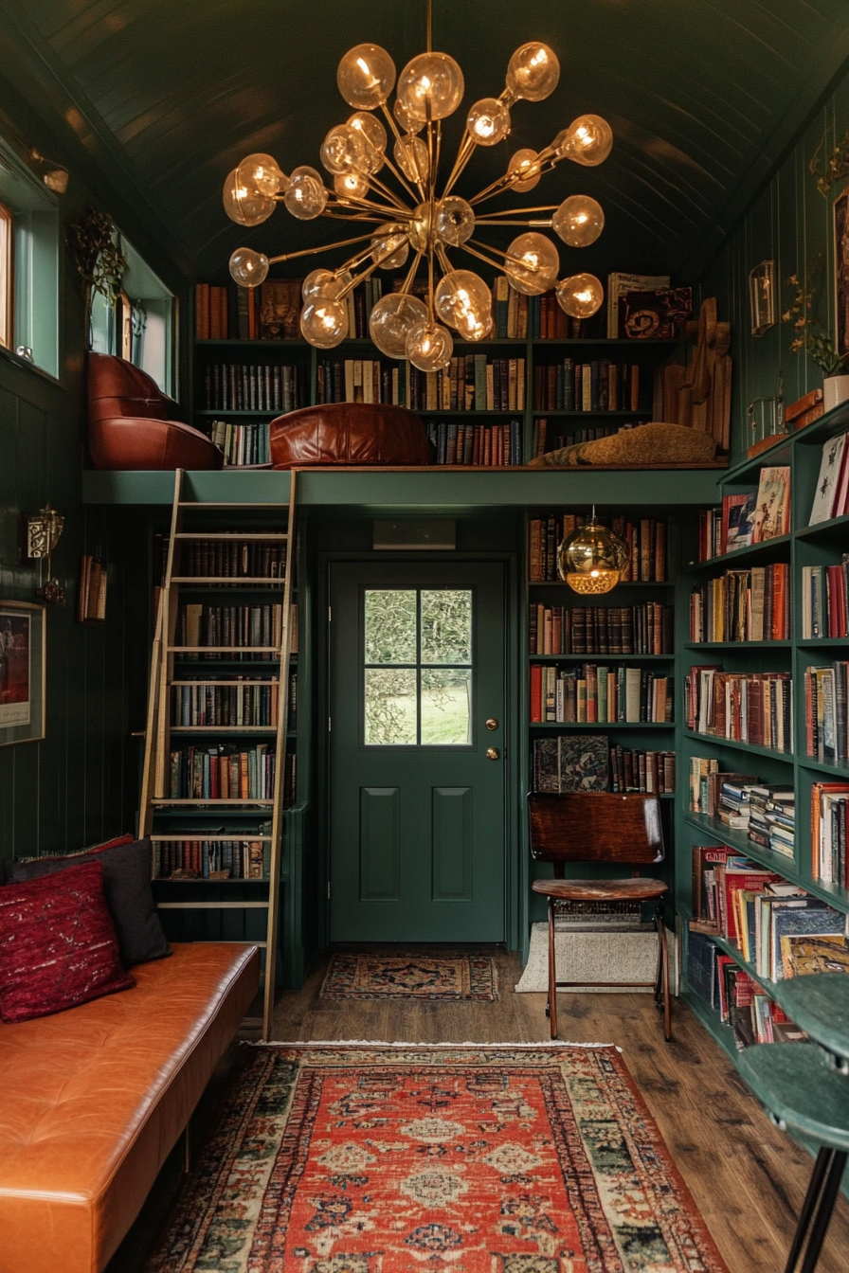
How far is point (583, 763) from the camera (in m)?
4.883
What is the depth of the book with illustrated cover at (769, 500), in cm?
354.7
